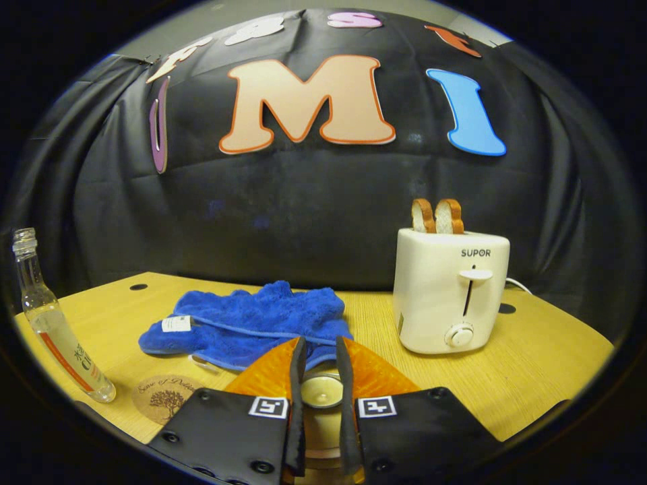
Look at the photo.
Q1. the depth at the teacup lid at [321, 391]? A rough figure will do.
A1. The teacup lid at [321, 391] sits about 4 inches away.

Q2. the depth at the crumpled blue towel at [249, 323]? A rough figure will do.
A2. The crumpled blue towel at [249, 323] sits about 9 inches away.

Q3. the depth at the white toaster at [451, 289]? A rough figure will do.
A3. The white toaster at [451, 289] sits about 8 inches away.

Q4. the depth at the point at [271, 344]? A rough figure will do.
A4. The point at [271, 344] sits about 8 inches away.

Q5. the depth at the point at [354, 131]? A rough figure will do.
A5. The point at [354, 131] sits about 15 inches away.

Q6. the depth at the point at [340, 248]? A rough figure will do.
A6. The point at [340, 248] sits about 18 inches away.

